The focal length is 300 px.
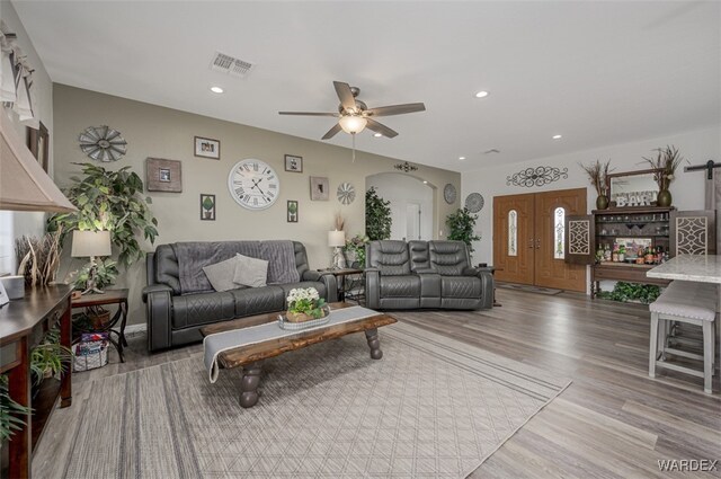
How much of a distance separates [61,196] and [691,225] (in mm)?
6722

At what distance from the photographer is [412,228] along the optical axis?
830cm

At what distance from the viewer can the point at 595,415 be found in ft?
6.19

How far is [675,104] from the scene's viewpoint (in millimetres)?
3527

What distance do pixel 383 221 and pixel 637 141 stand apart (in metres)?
4.55

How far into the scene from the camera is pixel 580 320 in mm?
3881

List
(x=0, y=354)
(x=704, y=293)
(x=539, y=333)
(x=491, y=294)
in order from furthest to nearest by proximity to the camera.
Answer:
(x=491, y=294), (x=539, y=333), (x=704, y=293), (x=0, y=354)

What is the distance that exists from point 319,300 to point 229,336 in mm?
746

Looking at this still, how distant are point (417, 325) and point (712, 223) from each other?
442 centimetres

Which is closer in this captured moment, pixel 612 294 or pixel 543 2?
pixel 543 2

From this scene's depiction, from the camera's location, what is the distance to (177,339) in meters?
2.89

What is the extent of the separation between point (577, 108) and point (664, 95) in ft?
2.58

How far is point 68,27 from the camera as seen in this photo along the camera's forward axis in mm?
2211

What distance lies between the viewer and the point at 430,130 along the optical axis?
441 cm

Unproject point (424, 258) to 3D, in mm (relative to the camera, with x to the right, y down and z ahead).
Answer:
(1075, 323, 5012)

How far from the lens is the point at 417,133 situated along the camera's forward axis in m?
4.57

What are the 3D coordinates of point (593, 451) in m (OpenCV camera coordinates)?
(1.24, 1.13, 1.58)

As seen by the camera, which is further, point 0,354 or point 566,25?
point 566,25

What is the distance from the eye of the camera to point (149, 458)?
1.54m

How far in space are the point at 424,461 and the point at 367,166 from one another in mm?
5001

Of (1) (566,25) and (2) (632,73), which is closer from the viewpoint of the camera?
(1) (566,25)

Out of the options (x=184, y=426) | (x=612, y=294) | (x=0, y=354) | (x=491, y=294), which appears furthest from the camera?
(x=612, y=294)

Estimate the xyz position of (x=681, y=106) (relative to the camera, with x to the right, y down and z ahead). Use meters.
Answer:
(3.88, -1.61, 3.59)
